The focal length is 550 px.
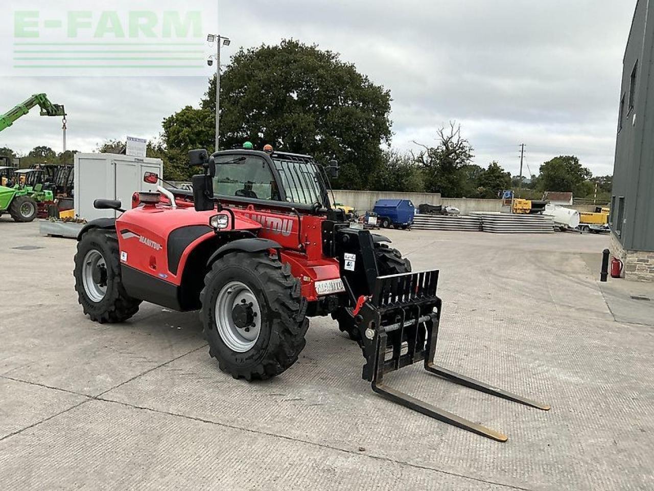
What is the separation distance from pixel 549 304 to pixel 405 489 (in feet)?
23.7

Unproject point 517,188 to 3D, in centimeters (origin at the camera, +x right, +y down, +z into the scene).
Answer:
(2484, -735, 7138)

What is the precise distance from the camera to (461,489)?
3.34m

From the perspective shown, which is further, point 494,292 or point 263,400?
point 494,292

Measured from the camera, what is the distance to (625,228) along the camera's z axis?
1271 centimetres

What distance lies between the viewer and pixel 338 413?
4375mm

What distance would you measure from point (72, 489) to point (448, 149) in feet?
172

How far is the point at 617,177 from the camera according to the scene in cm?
1780

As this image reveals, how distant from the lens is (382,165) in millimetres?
43125

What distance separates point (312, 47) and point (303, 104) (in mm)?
4635

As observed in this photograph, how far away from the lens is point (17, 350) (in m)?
5.59

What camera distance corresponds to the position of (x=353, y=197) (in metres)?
38.7

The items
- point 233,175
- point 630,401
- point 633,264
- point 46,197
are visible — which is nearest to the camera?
point 630,401

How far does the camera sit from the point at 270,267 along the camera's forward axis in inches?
189

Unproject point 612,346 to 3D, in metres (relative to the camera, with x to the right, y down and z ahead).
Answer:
(3.61, 1.27, 6.93)

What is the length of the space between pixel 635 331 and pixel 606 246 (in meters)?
18.9

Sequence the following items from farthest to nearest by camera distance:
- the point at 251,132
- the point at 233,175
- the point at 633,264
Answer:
the point at 251,132 > the point at 633,264 > the point at 233,175

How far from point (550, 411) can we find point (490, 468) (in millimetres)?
1312

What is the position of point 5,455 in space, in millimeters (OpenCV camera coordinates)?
(-2054, 1343, 3502)

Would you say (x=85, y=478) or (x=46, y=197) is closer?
(x=85, y=478)

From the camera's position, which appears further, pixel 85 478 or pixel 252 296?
pixel 252 296

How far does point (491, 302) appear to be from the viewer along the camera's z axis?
9.56 m

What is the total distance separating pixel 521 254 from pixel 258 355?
609 inches
